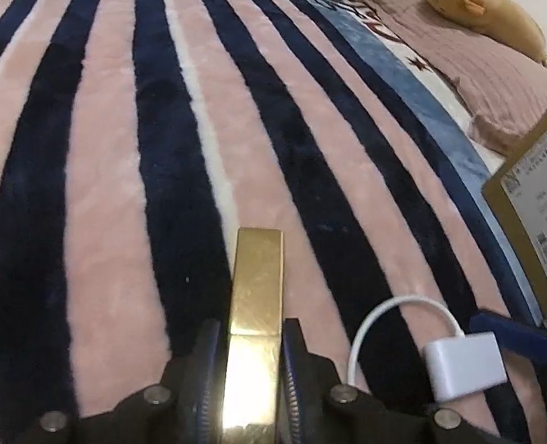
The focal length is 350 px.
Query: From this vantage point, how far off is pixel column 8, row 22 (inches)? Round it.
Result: 8 inches
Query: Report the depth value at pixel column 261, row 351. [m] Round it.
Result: 0.10 metres
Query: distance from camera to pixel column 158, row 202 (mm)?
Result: 139 millimetres
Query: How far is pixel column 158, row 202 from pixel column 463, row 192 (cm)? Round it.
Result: 21 centimetres
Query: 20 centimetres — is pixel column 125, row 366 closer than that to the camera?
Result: Yes
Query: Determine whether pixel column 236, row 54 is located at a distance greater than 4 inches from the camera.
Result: Yes
